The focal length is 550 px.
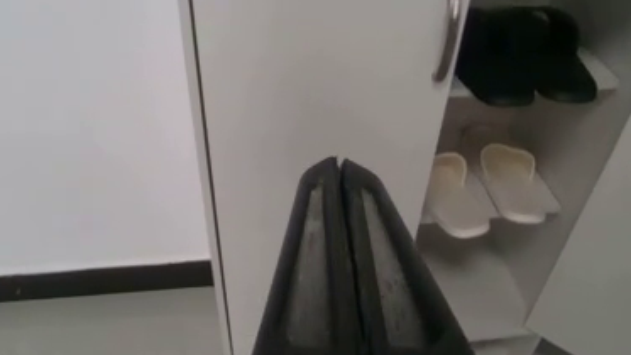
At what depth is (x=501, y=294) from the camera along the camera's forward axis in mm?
904

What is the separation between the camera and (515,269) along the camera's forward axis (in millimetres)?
903

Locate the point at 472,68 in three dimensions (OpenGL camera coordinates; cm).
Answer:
(17.0, 11.8, -61.7)

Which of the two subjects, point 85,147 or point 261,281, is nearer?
point 261,281

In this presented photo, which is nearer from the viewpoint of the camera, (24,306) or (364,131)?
(364,131)

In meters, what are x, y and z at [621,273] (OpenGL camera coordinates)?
(0.381, -0.120, -0.702)

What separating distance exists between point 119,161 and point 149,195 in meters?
0.08

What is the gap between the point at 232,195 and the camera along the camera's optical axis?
21.44 inches

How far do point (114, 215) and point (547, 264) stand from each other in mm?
667

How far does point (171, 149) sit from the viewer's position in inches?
32.44

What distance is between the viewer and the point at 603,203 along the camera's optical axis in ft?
2.19

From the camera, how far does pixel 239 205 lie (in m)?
0.56

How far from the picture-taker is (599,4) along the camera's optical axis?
2.187 ft

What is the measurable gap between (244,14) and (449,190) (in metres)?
0.43

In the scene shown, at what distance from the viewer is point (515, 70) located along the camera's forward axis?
62.6 cm

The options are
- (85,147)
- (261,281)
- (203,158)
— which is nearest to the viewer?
(203,158)

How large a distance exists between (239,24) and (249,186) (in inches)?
6.60

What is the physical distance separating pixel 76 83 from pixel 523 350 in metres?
0.77

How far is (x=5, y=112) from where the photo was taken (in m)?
0.75

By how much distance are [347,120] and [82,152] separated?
47.0 cm

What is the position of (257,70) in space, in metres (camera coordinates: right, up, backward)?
(-0.049, 0.089, -0.465)

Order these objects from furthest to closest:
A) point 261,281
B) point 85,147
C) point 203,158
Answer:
point 85,147 → point 261,281 → point 203,158

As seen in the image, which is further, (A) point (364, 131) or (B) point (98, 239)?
(B) point (98, 239)
